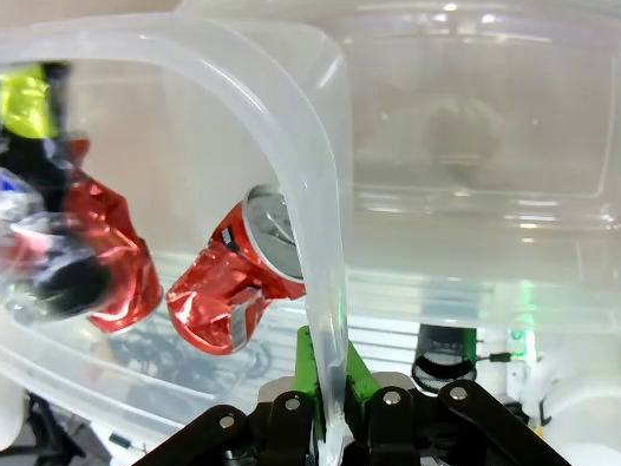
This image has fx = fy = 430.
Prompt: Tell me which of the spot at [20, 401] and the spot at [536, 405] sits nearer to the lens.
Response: Should be the spot at [536, 405].

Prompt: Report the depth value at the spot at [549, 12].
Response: Its depth is about 22.7 centimeters.

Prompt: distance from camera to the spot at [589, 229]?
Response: Roughly 29.0 centimeters from the viewpoint.

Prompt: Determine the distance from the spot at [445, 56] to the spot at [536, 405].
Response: Estimated: 36.2 centimeters.

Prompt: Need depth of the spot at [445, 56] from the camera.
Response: The camera is 26.6 centimeters from the spot at [445, 56].

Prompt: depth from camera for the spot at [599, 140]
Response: Its depth is about 25.6 centimeters.

